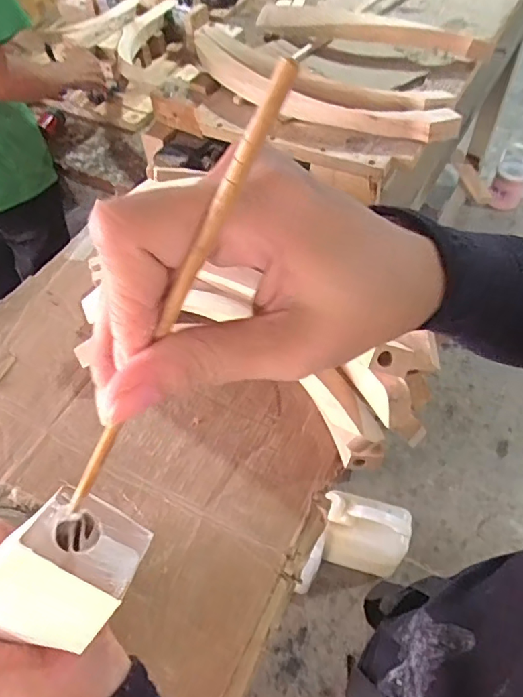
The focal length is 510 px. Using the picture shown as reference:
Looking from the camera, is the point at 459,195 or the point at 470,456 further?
the point at 459,195

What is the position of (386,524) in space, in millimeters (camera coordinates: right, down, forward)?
(274, 386, 1127)

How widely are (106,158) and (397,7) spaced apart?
0.673 metres

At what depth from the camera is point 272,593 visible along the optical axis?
1.948 ft

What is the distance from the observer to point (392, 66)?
0.920 meters

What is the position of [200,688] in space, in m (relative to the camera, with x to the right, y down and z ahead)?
(-0.064, 0.361, 0.545)

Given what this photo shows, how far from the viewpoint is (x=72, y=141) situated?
116.8 cm

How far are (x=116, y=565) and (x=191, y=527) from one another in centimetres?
45.9

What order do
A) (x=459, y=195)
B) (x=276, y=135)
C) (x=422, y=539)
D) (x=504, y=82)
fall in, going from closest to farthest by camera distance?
(x=276, y=135)
(x=422, y=539)
(x=504, y=82)
(x=459, y=195)

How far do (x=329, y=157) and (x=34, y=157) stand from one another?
63.2 centimetres

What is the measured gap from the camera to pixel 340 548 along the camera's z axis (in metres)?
1.193

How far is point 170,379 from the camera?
15.1 cm

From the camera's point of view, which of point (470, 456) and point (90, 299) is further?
point (470, 456)

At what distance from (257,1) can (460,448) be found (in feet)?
4.674

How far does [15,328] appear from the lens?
83.4 centimetres

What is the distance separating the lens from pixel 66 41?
1.228 m

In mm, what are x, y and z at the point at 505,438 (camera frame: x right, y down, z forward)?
(669, 248, 1411)

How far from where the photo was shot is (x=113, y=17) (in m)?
1.273

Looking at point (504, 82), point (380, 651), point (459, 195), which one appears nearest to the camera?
point (380, 651)

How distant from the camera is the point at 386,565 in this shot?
47.99 inches

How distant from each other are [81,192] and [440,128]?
0.764 meters

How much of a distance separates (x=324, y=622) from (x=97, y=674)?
3.861ft

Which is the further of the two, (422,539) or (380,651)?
(422,539)
